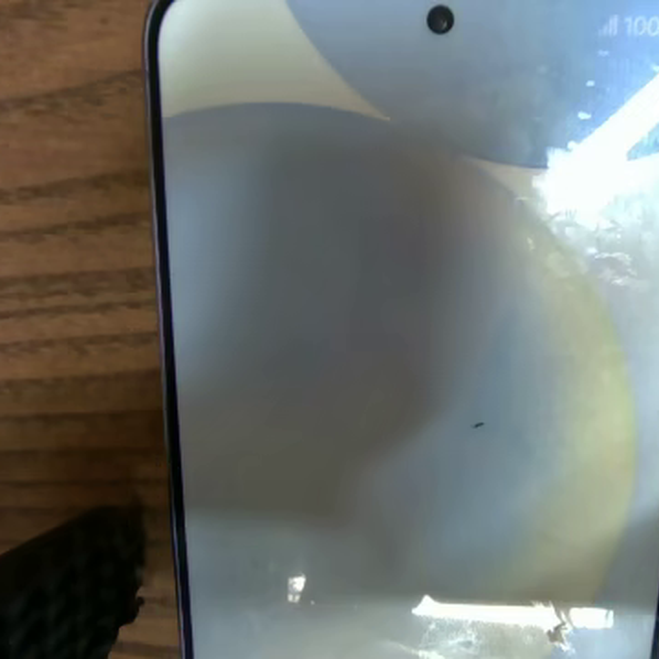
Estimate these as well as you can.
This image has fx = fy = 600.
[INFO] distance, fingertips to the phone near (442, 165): 6 cm.
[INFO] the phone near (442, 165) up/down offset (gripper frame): Up 6 cm.
